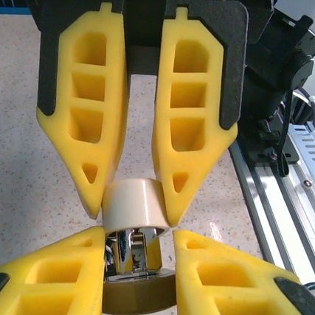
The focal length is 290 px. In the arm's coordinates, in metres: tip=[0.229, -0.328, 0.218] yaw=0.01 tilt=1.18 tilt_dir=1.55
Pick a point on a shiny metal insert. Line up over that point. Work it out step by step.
Shiny metal insert: pixel (135, 250)
Where the gripper would land: (139, 246)
Gap right in the picture ≈ -0.002 m
Gap up in the picture ≈ -0.003 m
Picture right, in the arm's axes = (cos(yaw), sin(yaw)) = (cos(0.01), sin(0.01)) = (1.000, 0.010)
Picture up, in the arm's axes = (-sin(yaw), cos(yaw)) = (-0.010, 1.000)
Move = gap right × picture right + gap up × picture up = -0.002 × (1.000, 0.010) + (-0.003) × (-0.010, 1.000) = (-0.002, -0.003) m
Target = tip + move = (0.229, -0.328) + (-0.002, -0.003) = (0.227, -0.331) m
Length of the move = √((-0.002)² + (-0.003)²) = 0.004 m
Lined up already (within 0.02 m)? 0.004 < 0.02, so yes
